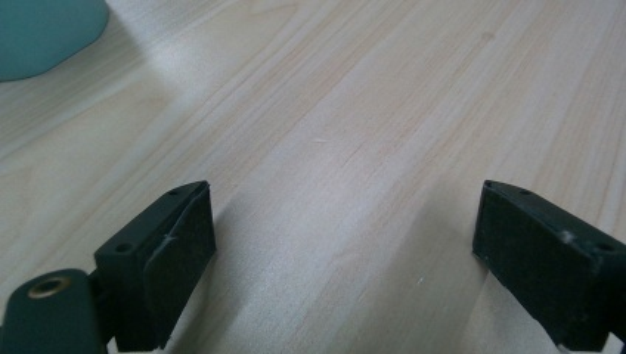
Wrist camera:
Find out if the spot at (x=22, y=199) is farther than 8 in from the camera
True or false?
False.
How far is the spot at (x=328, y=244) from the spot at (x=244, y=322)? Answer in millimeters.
34 mm.
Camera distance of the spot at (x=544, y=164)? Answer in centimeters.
12 cm.
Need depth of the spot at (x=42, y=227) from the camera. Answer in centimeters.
10 cm.
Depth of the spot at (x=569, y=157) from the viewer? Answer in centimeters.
12 cm.
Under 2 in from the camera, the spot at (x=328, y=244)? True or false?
False.
